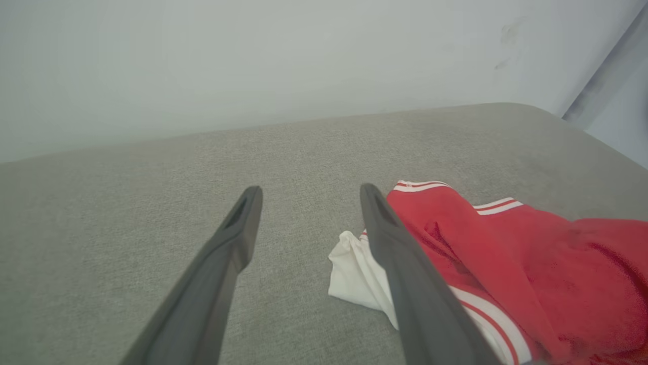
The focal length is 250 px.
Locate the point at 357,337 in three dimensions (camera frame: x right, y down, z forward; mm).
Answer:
(25, 119, 179)

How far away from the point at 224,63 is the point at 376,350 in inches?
19.56

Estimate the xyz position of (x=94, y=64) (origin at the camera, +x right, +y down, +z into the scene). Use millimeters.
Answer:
(-385, -188, 402)

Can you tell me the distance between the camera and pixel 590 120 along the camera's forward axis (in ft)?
2.68

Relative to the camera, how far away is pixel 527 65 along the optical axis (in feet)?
2.33

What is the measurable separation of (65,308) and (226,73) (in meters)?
0.42

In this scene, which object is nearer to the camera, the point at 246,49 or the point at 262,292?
the point at 262,292

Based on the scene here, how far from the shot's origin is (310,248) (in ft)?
0.75

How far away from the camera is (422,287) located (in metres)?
0.06

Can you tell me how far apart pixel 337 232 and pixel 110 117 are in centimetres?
50.4

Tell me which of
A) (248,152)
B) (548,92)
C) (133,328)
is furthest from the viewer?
(548,92)

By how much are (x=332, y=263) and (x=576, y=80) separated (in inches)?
45.37

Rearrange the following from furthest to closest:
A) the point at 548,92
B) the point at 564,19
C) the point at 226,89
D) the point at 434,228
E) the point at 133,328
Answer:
the point at 548,92 > the point at 564,19 > the point at 226,89 > the point at 434,228 > the point at 133,328

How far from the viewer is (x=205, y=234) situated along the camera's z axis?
232mm

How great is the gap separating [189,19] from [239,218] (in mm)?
464

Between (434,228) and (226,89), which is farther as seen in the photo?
(226,89)

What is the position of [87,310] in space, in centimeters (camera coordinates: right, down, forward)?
(-17.9, 10.3, 17.8)

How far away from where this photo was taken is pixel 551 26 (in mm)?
644

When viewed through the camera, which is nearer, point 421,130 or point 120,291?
point 120,291

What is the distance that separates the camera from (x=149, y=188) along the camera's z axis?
276 millimetres

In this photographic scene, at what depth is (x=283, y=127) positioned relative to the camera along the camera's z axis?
40.7cm

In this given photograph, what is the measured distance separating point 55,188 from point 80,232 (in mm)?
98

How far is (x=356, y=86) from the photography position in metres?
0.58
